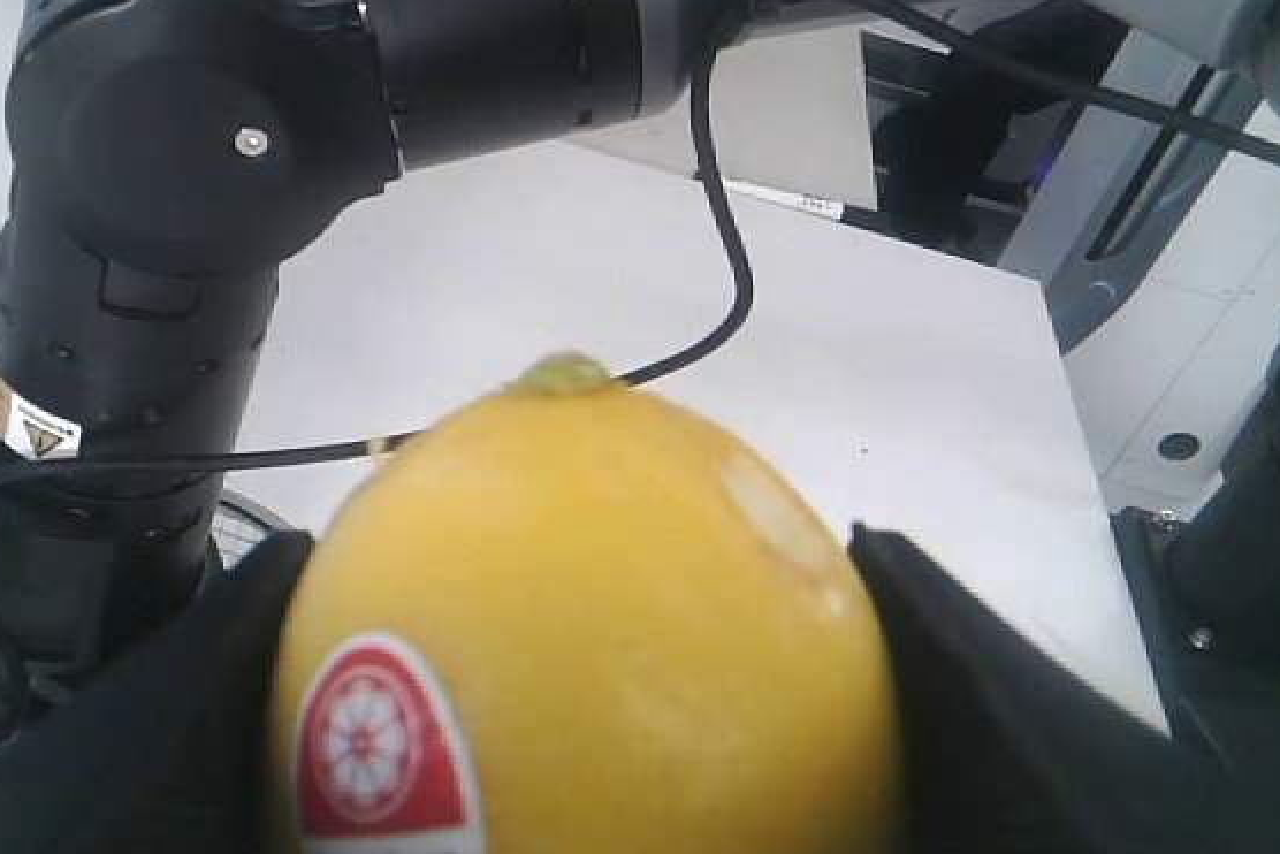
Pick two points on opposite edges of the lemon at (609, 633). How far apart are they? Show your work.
Real size ≈ 4.9 cm
Opposite edges: (284, 633), (880, 633)
Size in the image = 880 − 284 = 596 px
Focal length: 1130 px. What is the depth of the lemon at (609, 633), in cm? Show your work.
Depth = focal length × real size ÷ size in the image = 1130 × 4.9 ÷ 596 = 9.3 cm
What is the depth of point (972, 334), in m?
0.654
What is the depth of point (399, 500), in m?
0.095
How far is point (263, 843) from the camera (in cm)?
9.4
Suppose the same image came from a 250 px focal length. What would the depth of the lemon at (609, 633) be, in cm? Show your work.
Depth = focal length × real size ÷ size in the image = 250 × 4.9 ÷ 596 = 2.1 cm
